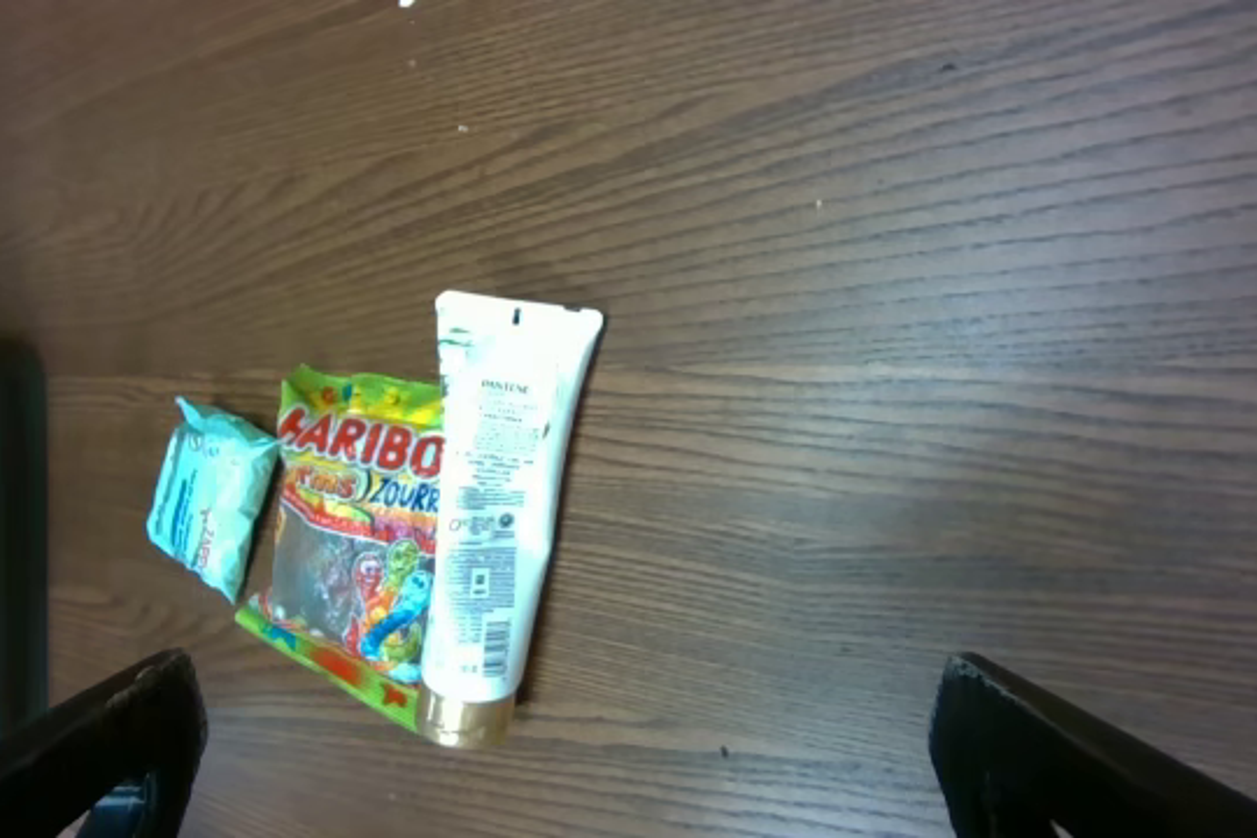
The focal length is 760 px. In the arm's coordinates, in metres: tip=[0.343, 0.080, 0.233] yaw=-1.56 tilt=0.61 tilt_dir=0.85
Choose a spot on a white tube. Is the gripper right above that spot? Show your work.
White tube: pixel (515, 348)
Where the gripper would land: (840, 484)
Gap right in the picture ≈ -0.140 m
Gap up in the picture ≈ 0.057 m
Picture right, in the arm's axes = (cos(yaw), sin(yaw)) = (cos(-1.56), sin(-1.56)) = (0.011, -1.000)
Picture up, in the arm's axes = (-sin(yaw), cos(yaw)) = (1.000, 0.011)
Move = gap right * picture right + gap up * picture up = -0.140 * (0.011, -1.000) + 0.057 * (1.000, 0.011) = (0.055, 0.141) m
Target = tip + move = (0.343, 0.080) + (0.055, 0.141) = (0.398, 0.221) m
Length of the move = sqrt(0.055^2 + 0.141^2) = 0.151 m
Lined up (within 0.02 m)? 0.151 >= 0.02, so no
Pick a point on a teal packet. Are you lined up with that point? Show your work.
Teal packet: pixel (222, 450)
Where the gripper would land: (840, 484)
Gap right in the picture ≈ -0.345 m
Gap up in the picture ≈ 0.001 m
Picture right, in the arm's axes = (cos(yaw), sin(yaw)) = (cos(-1.56), sin(-1.56)) = (0.011, -1.000)
Picture up, in the arm's axes = (-sin(yaw), cos(yaw)) = (1.000, 0.011)
Move = gap right * picture right + gap up * picture up = -0.345 * (0.011, -1.000) + 0.001 * (1.000, 0.011) = (-0.003, 0.345) m
Target = tip + move = (0.343, 0.080) + (-0.003, 0.345) = (0.340, 0.425) m
Length of the move = sqrt((-0.003)^2 + 0.345^2) = 0.345 m
Lined up (within 0.02 m)? 0.345 >= 0.02, so no
